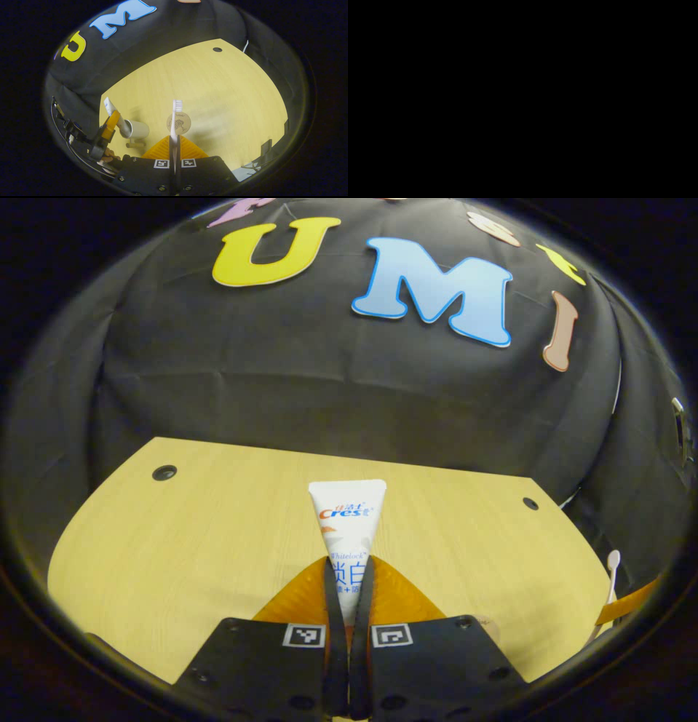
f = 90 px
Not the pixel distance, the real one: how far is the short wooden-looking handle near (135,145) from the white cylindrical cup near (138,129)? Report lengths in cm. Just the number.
7.7
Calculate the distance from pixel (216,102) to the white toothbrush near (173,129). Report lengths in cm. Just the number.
22.1
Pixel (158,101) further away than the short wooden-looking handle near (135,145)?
Yes
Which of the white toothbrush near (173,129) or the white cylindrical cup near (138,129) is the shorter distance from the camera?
white toothbrush
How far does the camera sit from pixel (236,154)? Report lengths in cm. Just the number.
20.3
